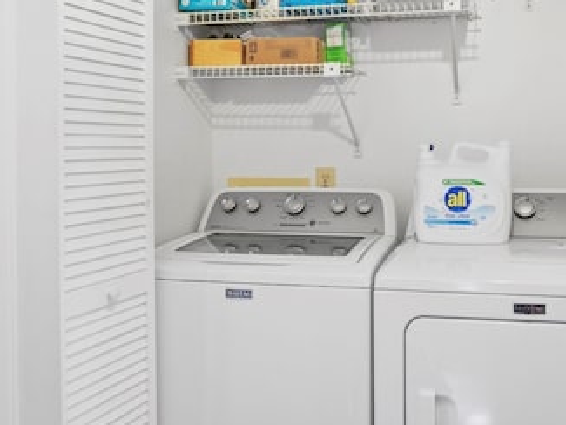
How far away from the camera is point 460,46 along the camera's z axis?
2.66 meters

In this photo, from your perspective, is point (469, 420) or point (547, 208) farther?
point (547, 208)

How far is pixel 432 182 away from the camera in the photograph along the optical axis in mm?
2426

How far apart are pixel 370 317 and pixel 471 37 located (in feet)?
4.13

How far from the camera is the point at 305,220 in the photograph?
8.73ft

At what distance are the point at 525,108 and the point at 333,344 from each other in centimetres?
124

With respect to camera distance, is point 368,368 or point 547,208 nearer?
point 368,368

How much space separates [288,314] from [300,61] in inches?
37.7

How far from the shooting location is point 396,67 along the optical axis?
8.95 ft

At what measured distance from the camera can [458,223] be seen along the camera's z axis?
2.39 meters

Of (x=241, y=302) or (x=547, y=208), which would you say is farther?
(x=547, y=208)

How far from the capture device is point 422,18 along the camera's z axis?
2.61 meters

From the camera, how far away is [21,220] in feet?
4.12

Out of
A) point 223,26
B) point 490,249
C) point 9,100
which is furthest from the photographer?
point 223,26

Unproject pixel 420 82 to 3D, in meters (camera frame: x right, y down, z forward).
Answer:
(0.53, -0.50, 2.71)

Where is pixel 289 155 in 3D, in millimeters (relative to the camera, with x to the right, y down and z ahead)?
(30, -232, 2878)

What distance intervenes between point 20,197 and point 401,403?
3.87 ft

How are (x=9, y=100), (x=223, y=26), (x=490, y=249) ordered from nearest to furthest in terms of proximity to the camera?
1. (x=9, y=100)
2. (x=490, y=249)
3. (x=223, y=26)

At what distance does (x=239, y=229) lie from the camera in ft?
8.95

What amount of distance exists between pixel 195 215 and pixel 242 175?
0.27 metres

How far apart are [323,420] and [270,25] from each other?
1558 mm

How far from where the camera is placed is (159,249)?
7.80 feet

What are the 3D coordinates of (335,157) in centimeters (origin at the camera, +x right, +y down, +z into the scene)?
(21, -22, 283)
